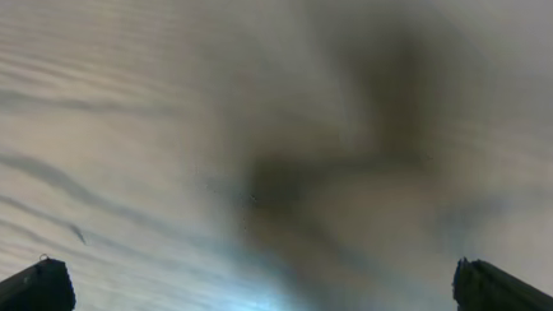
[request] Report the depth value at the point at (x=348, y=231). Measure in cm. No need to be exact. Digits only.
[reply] 22
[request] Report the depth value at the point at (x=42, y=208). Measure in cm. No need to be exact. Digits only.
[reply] 24
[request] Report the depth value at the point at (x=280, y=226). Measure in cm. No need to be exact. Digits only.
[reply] 23
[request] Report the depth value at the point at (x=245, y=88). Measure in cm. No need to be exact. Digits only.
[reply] 24
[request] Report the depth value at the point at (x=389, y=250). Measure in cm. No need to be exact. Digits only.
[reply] 22
